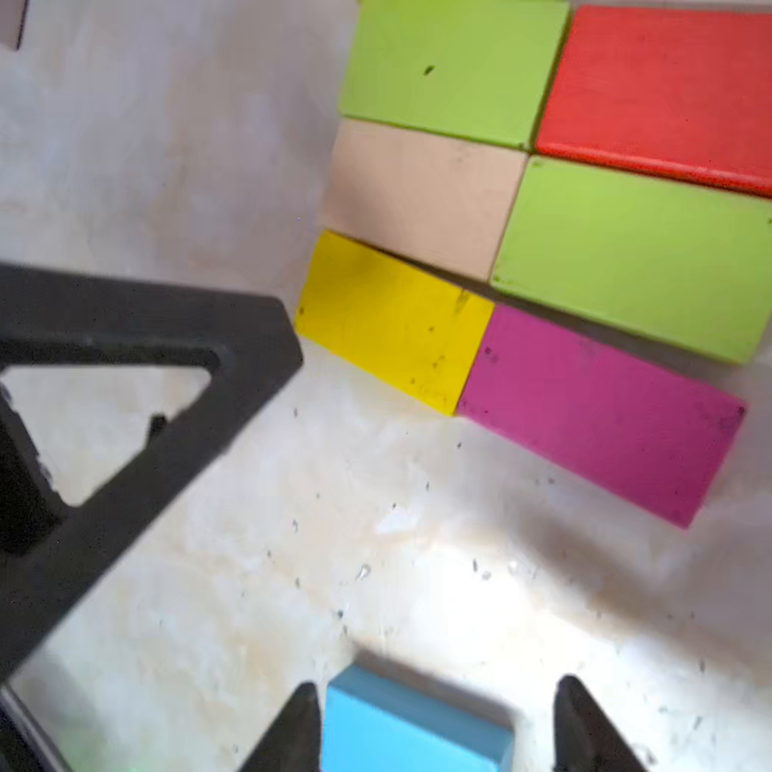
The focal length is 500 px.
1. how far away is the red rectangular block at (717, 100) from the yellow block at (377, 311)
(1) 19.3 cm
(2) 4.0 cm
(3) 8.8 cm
3
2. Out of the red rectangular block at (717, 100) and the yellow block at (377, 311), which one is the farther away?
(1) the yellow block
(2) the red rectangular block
1
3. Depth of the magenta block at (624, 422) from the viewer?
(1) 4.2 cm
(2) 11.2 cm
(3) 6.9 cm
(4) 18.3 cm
2
